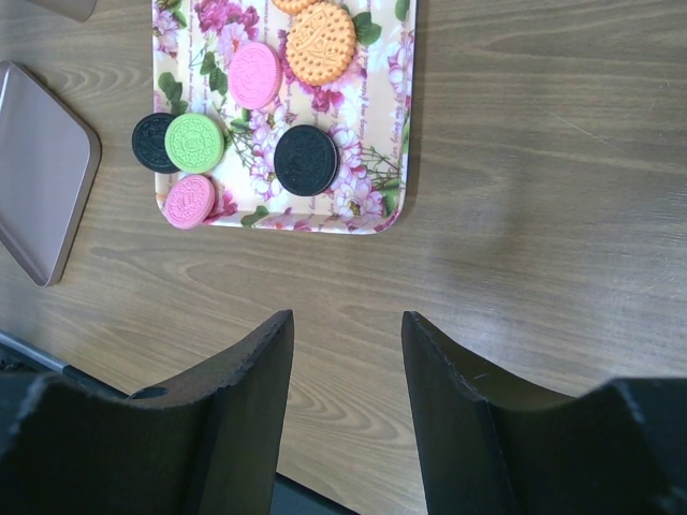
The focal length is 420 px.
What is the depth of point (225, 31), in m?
0.308
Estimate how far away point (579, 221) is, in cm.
22.1
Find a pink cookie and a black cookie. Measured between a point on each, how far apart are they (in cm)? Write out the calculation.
Pink cookie: at (256, 67), depth ~ 29.1 cm
Black cookie: at (306, 155), depth ~ 27.4 cm
Difference across the image ~ 7.6 cm
Depth difference = 29.1 - 27.4 = 1.7 cm
Total distance = sqrt(difference across the image**2 + depth difference**2) = sqrt(7.6**2 + 1.7**2) = 7.8 cm
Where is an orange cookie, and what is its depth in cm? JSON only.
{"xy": [320, 43], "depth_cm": 26.1}
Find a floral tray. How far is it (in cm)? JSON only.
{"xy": [363, 107], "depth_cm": 26.6}
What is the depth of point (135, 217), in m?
0.383
